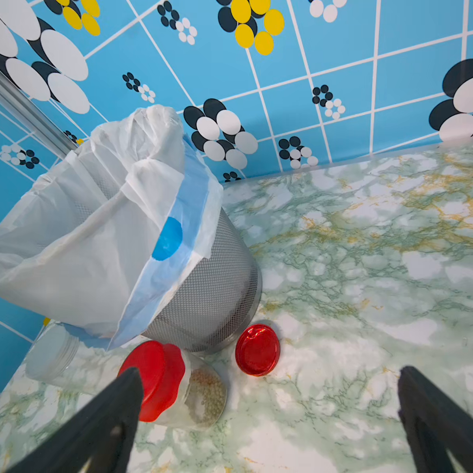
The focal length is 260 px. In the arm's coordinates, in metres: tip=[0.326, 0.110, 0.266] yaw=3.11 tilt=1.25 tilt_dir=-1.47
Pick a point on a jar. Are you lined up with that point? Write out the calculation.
Jar: at (183, 386)
Going straight down, the gripper lands at: (359, 460)
Gap right in the image ≈ -0.160 m
Gap up in the image ≈ 0.053 m
Image right, in the arm's axes = (cos(yaw), sin(yaw)) = (cos(3.11), sin(3.11)) = (-1.000, 0.032)
Image up, in the arm's axes = (-sin(yaw), cos(yaw)) = (-0.032, -1.000)
Move = gap right · image right + gap up · image up = -0.160 · (-1.000, 0.032) + 0.053 · (-0.032, -1.000) = (0.158, -0.058) m
Goal = tip + move = (0.326, 0.110) + (0.158, -0.058) = (0.484, 0.052) m
Distance to move = √(0.158² + (-0.058)²) = 0.168 m
Lined up (within 0.02 m)? 0.168 ≥ 0.02, so no
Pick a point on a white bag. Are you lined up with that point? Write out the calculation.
White bag: at (65, 260)
Going straight down, the gripper lands at: (359, 460)
Gap right in the image ≈ -0.169 m
Gap up in the image ≈ 0.097 m
Image right, in the arm's axes = (cos(yaw), sin(yaw)) = (cos(3.11), sin(3.11)) = (-1.000, 0.032)
Image up, in the arm's axes = (-sin(yaw), cos(yaw)) = (-0.032, -1.000)
Move = gap right · image right + gap up · image up = -0.169 · (-1.000, 0.032) + 0.097 · (-0.032, -1.000) = (0.166, -0.102) m
Goal = tip + move = (0.326, 0.110) + (0.166, -0.102) = (0.492, 0.008) m
Distance to move = √(0.166² + (-0.102)²) = 0.195 m
Lined up (within 0.02 m)? 0.195 ≥ 0.02, so no
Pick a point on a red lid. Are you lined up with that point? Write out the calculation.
Red lid: at (157, 360)
Going straight down, the gripper lands at: (359, 460)
Gap right in the image ≈ -0.174 m
Gap up in the image ≈ 0.070 m
Image right, in the arm's axes = (cos(yaw), sin(yaw)) = (cos(3.11), sin(3.11)) = (-1.000, 0.032)
Image up, in the arm's axes = (-sin(yaw), cos(yaw)) = (-0.032, -1.000)
Move = gap right · image right + gap up · image up = -0.174 · (-1.000, 0.032) + 0.070 · (-0.032, -1.000) = (0.172, -0.076) m
Goal = tip + move = (0.326, 0.110) + (0.172, -0.076) = (0.498, 0.034) m
Distance to move = √(0.172² + (-0.076)²) = 0.188 m
Lined up (within 0.02 m)? 0.188 ≥ 0.02, so no
